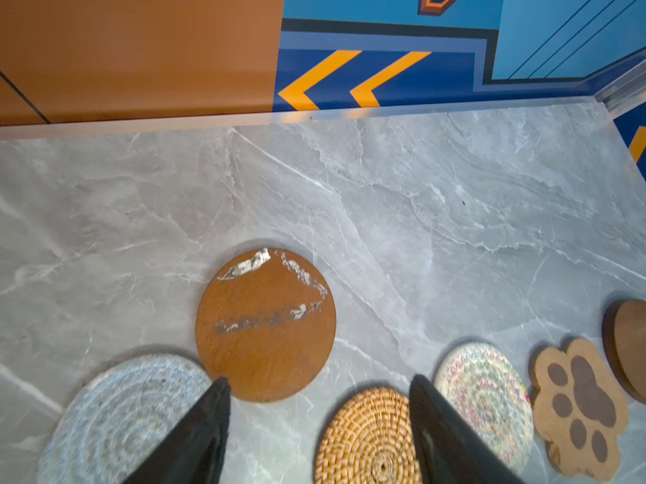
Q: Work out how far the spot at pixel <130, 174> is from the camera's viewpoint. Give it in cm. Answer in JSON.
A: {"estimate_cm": 22.7}
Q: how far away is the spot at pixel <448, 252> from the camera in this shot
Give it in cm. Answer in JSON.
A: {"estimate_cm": 28.9}
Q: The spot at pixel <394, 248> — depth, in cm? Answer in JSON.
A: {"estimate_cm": 27.4}
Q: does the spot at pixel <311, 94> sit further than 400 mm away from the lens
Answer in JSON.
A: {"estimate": false}
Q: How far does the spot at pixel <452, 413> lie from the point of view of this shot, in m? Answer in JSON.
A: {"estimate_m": 0.074}
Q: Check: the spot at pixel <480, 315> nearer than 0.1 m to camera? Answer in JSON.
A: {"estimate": false}
